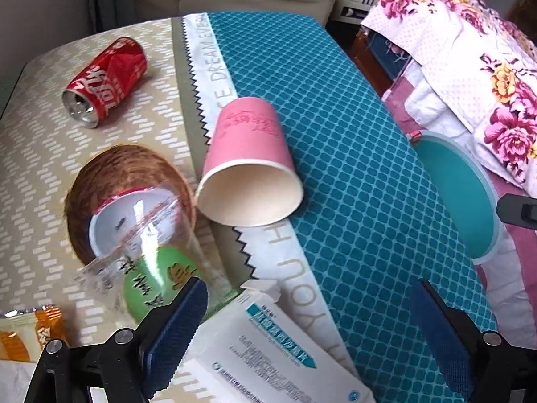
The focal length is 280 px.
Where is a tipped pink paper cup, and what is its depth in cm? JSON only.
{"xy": [248, 168], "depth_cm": 16.6}
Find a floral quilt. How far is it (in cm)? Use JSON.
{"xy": [514, 96], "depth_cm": 38.6}
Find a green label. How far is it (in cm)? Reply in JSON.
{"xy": [149, 262], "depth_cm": 12.4}
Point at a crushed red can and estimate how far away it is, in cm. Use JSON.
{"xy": [106, 81], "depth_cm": 18.7}
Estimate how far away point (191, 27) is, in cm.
31.3
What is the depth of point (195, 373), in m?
0.141
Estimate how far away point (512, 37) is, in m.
0.687
